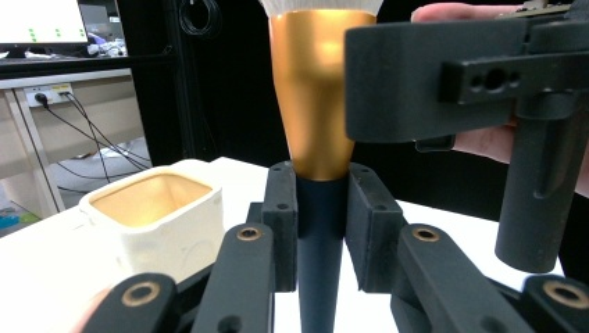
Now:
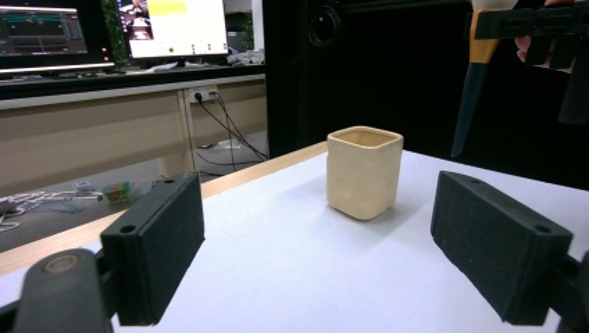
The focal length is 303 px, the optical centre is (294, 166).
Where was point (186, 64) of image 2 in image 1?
[28, 55]
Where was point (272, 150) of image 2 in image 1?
[154, 159]
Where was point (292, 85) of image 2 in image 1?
[168, 82]
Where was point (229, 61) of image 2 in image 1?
[91, 52]
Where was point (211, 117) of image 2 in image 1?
[66, 124]
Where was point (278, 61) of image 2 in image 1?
[146, 53]
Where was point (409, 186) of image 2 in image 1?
hidden
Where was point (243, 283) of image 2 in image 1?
out of view
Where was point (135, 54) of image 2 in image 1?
out of view
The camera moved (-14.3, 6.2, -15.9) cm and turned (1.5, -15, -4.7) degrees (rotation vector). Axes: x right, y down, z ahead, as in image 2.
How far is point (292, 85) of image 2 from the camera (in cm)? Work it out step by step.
In image 1: (168, 82)
Lens distortion: small
Corrected for the turn = (168, 82) rotated by (-1.5, 15, 4.7) degrees = (260, 90)
Shift in x = 260 - 292 = -32 px
Pixels from centre = 260 - 294 = -34 px
Depth = (focal length * move right - pixels from centre * move ahead) / shift = (303 * (-14.3) - (-34) * (-15.9)) / (-32) = (-4332.9 - 540.6) / (-32) = -4873.5 / (-32) = 152.3 cm
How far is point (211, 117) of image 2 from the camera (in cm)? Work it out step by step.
In image 1: (66, 124)
Lens distortion: small
Corrected for the turn = (66, 124) rotated by (-1.5, 15, 4.7) degrees = (175, 124)
Shift in x = 175 - 211 = -36 px
Pixels from centre = 175 - 294 = -119 px
Depth = (focal length * move right - pixels from centre * move ahead) / shift = (303 * (-14.3) - (-119) * (-15.9)) / (-36) = (-4332.9 - 1892.1) / (-36) = -6225 / (-36) = 172.9 cm
